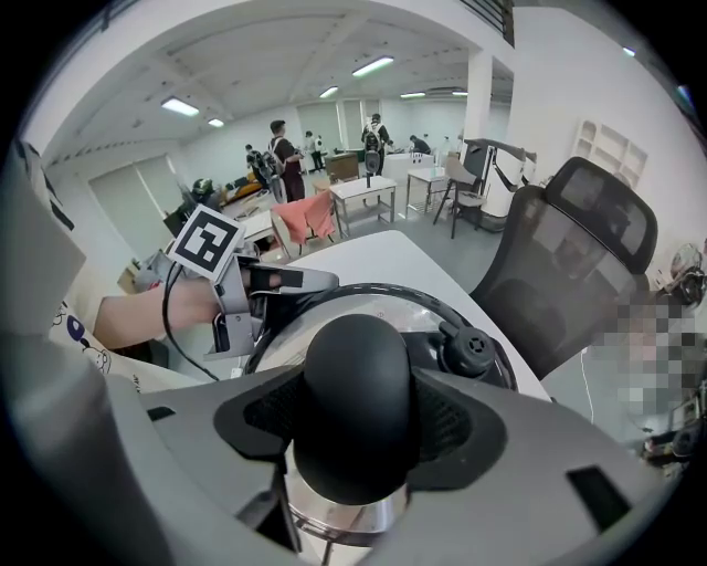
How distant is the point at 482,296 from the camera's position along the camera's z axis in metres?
0.568

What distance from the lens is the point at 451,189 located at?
1.621 metres

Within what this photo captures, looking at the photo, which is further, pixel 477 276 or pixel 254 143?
pixel 254 143

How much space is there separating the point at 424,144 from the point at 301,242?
5.734 m

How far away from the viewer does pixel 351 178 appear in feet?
13.715

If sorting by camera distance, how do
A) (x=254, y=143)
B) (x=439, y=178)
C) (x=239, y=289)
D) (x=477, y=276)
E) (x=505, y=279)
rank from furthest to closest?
(x=254, y=143)
(x=439, y=178)
(x=477, y=276)
(x=505, y=279)
(x=239, y=289)

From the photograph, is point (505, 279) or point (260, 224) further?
point (260, 224)

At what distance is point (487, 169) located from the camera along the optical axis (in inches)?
54.61

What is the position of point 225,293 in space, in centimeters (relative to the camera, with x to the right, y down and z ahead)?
(-11.1, 0.7, 11.9)

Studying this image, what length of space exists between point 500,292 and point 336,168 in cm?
469.3

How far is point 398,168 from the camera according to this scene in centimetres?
393.2

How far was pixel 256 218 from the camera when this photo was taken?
154.7 cm

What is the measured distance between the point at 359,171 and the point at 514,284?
17.494 feet

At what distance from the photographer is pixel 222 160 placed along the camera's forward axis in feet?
12.100

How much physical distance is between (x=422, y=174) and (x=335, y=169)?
2819 mm

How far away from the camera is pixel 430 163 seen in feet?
13.720

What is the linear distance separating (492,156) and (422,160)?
11.763 feet

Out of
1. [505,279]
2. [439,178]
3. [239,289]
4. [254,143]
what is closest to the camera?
[239,289]

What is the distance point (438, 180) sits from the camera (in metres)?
1.844

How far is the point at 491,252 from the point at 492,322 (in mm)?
1788

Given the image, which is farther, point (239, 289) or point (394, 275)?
point (394, 275)

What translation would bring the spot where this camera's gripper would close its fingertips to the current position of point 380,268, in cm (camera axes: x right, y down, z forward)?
(7.8, -10.7, 41.1)

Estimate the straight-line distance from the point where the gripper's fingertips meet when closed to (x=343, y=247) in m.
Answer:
0.559

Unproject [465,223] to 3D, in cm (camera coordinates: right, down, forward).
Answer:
(146.2, -83.8, 196.9)

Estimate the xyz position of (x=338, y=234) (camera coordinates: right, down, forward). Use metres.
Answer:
(-0.260, -0.681, 2.187)

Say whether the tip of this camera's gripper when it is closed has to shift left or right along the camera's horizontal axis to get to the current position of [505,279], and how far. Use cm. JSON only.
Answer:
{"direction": "right", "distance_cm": 52.8}
